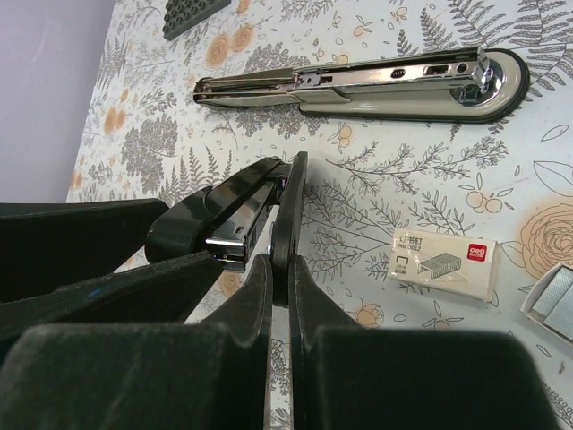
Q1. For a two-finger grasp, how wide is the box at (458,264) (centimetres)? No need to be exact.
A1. 3

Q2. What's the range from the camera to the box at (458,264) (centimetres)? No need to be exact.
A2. 18

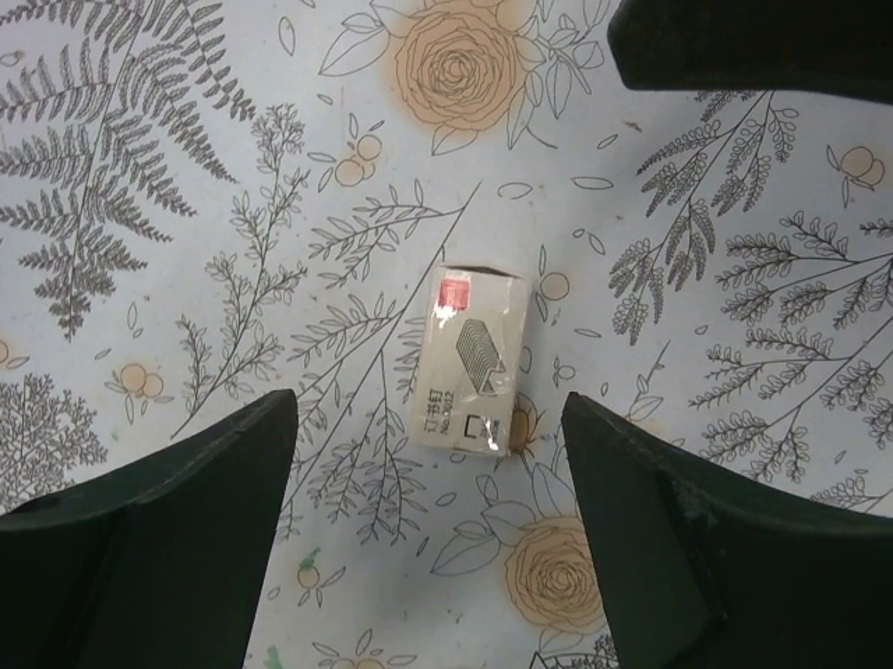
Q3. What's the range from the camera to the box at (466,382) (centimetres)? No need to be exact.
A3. 16

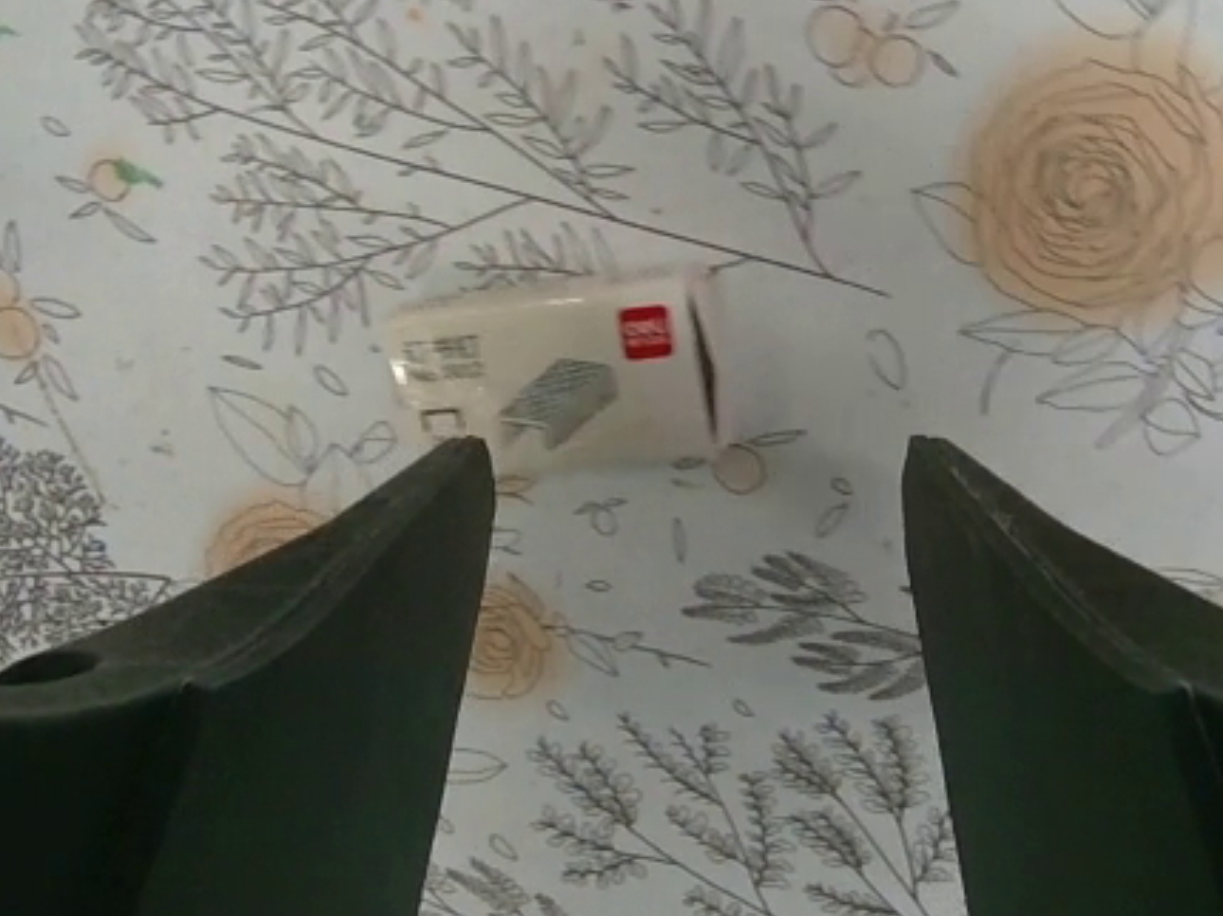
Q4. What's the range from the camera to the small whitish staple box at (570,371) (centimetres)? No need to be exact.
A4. 18

